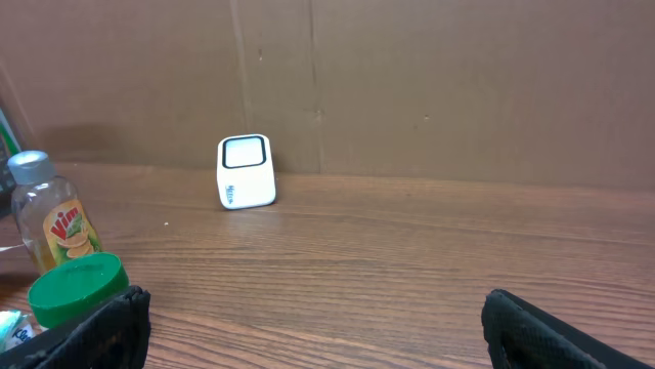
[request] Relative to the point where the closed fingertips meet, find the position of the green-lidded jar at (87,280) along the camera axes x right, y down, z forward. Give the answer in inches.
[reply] [-7.7, 1.8, 7.0]
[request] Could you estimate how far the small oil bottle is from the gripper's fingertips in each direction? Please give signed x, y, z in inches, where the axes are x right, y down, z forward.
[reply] [-10.7, 0.6, 9.5]
